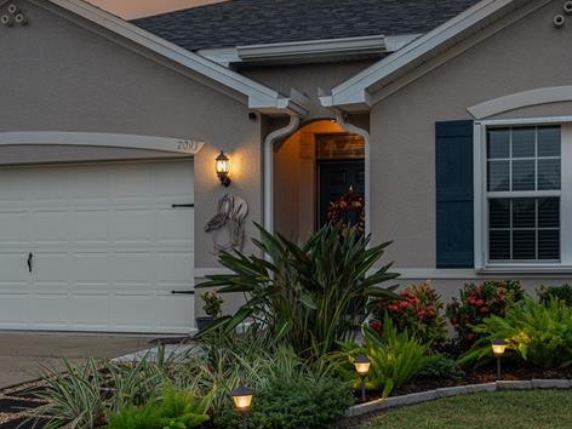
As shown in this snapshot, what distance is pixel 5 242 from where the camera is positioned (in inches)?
427

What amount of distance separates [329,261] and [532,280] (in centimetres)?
283

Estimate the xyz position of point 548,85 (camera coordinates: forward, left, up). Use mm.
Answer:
(7918, -2861, 1401)

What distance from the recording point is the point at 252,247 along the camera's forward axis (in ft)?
30.7

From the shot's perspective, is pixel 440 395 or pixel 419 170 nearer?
pixel 440 395

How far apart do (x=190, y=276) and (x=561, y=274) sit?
477 centimetres

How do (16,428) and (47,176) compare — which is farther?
(47,176)

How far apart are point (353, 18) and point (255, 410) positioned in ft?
24.7

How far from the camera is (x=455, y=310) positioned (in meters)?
7.18

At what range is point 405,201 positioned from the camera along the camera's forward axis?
8373mm

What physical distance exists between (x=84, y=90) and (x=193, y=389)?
632 centimetres

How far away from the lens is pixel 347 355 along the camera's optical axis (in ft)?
19.1

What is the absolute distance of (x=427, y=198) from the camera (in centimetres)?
826

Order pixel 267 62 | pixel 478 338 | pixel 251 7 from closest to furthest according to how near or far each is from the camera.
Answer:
pixel 478 338 < pixel 267 62 < pixel 251 7

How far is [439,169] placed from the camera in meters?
8.20

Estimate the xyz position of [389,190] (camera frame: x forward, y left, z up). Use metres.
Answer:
(8.46, -1.20, 0.27)

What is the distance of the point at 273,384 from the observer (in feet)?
16.7

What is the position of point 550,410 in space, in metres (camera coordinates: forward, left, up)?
(5.07, -1.90, -1.40)

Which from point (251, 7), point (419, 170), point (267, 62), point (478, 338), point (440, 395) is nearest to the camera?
point (440, 395)

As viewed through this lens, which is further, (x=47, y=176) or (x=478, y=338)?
(x=47, y=176)

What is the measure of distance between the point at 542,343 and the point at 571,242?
191 centimetres

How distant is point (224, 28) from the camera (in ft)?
38.7

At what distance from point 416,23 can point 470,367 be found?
5479 millimetres
